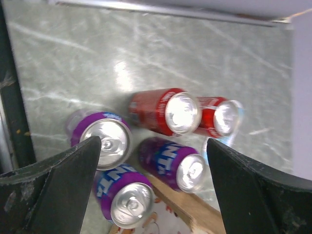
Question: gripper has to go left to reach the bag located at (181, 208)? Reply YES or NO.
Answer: NO

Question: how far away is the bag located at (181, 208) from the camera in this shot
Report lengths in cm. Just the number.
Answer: 23

